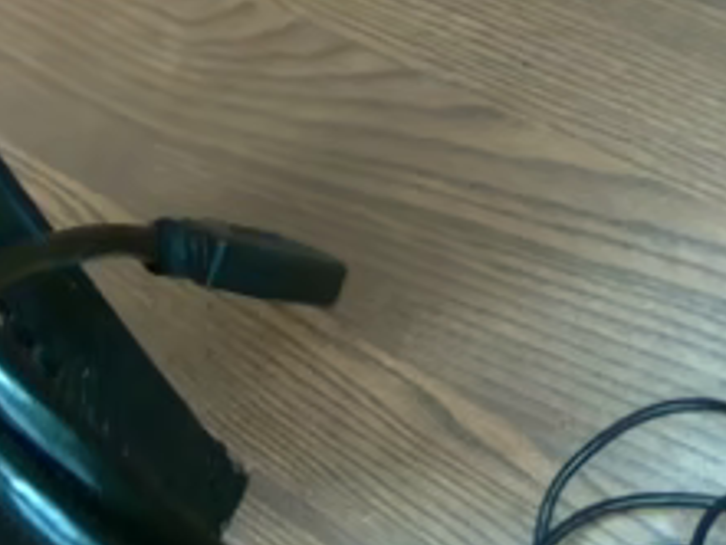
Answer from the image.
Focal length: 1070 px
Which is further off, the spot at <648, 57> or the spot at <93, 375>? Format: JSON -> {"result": "spot at <648, 57>"}
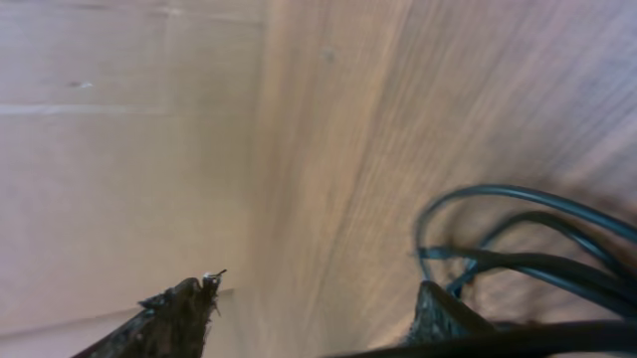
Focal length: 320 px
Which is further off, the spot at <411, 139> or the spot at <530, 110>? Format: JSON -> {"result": "spot at <411, 139>"}
